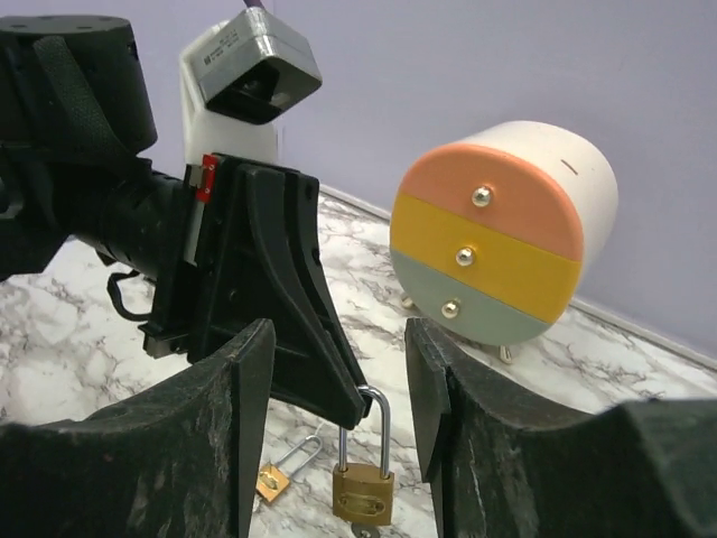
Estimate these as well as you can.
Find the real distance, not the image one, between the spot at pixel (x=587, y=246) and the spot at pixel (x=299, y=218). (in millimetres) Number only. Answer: 342
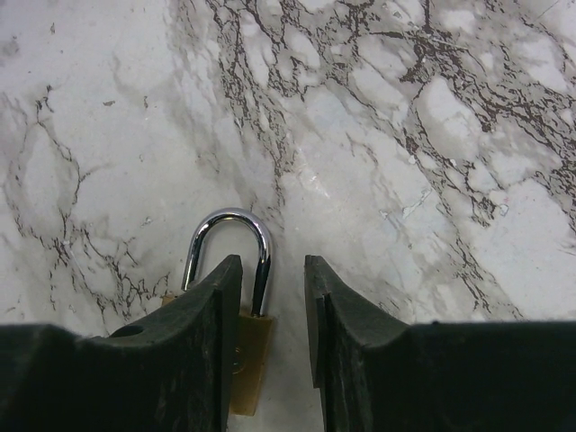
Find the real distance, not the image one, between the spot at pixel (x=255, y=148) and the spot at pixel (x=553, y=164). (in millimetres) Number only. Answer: 130
